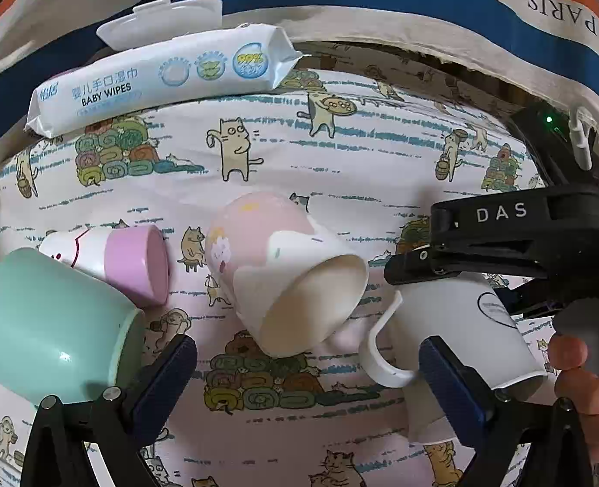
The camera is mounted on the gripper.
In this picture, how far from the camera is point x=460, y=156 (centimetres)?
22.4 cm.
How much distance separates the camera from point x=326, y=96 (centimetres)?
18.2 cm.
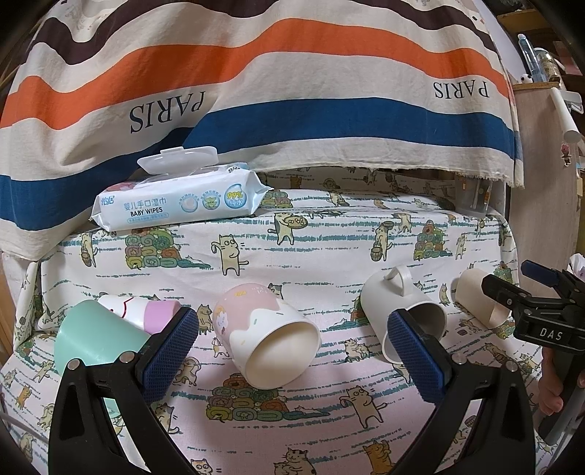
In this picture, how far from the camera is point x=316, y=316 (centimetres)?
30.0 cm.
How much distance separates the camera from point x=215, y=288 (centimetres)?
26.3 cm.
